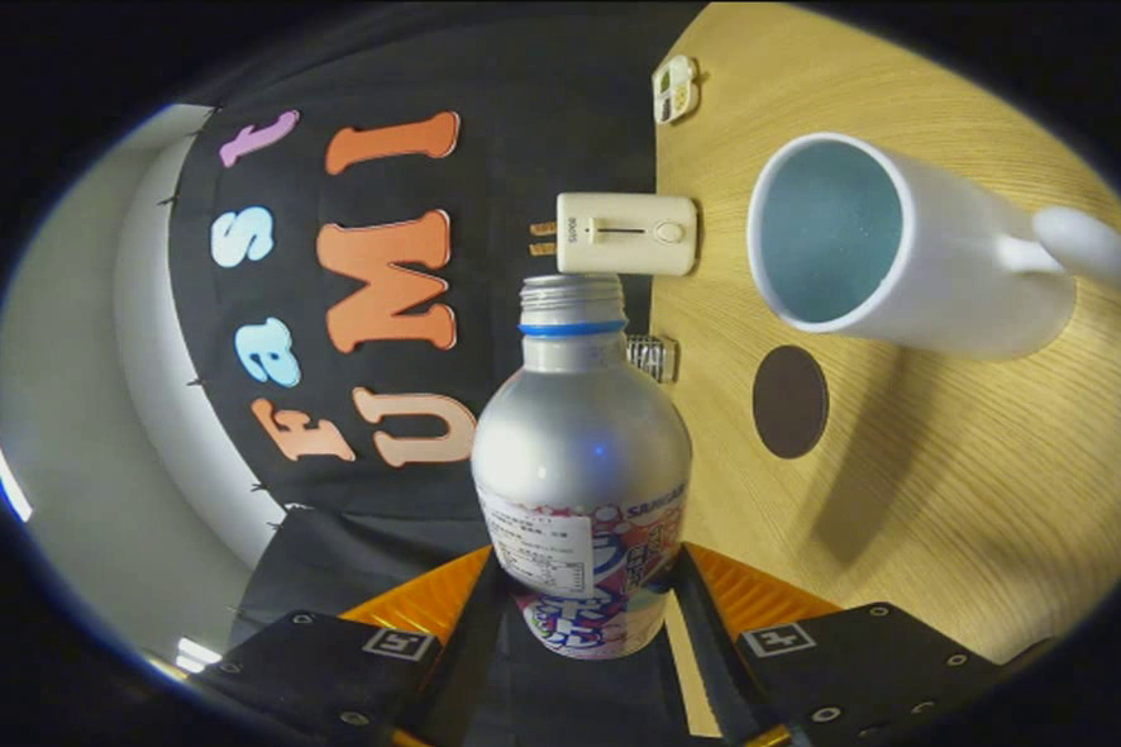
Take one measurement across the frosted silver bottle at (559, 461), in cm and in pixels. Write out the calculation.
True size ≈ 5.8 cm
Opposite edges: (473, 448), (687, 481)
Apparent size = √((687 - 473)² + (481 - 448)²) = 217 px
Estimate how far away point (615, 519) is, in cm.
9.9
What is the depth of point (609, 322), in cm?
10.1
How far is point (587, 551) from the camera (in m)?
0.102
